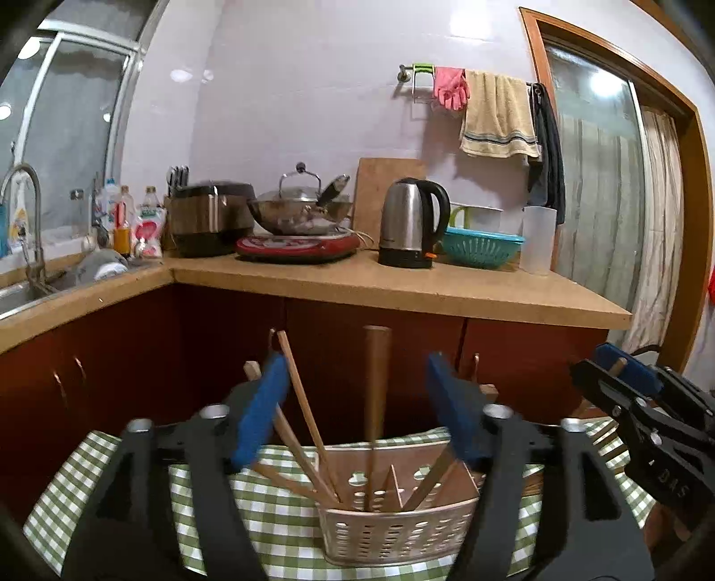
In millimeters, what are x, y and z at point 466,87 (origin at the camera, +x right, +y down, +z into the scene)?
(389, -718, 736)

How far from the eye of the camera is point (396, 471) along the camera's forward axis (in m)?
0.199

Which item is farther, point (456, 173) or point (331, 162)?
point (331, 162)

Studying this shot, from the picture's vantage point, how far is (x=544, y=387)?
1.573 feet

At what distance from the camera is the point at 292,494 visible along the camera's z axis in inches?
10.28

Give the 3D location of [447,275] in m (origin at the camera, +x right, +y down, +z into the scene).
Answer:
(0.212, -0.030, 0.630)

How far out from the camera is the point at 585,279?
1.105 m

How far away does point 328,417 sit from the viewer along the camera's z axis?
0.616 metres

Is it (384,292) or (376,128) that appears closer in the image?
(384,292)

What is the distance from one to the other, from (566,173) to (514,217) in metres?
0.571

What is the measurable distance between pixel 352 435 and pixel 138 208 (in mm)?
1051

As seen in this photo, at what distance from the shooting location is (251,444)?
6.7 cm

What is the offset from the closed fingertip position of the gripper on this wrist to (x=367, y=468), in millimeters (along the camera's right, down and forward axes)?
(8, 114, 63)

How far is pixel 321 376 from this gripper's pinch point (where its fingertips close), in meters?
0.492

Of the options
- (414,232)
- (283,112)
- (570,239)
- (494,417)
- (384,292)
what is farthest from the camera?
(570,239)

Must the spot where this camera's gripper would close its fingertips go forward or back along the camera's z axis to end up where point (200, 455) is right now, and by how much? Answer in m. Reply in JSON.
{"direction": "back", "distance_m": 0.077}

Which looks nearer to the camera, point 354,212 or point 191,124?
point 354,212

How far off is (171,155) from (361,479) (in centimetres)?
152.2

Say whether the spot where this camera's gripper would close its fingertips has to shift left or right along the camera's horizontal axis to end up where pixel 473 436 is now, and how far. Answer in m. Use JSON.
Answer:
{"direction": "right", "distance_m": 0.034}

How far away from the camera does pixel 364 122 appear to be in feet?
3.130

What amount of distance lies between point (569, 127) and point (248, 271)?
1615mm

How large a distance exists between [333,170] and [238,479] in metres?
1.049

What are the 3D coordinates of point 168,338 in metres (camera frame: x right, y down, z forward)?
(-0.524, 0.137, 0.624)

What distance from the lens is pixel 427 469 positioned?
20.3 cm

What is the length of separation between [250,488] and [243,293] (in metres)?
0.422

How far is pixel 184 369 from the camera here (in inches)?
26.96

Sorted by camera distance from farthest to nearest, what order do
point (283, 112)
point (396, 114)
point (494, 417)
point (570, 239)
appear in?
point (570, 239), point (283, 112), point (396, 114), point (494, 417)
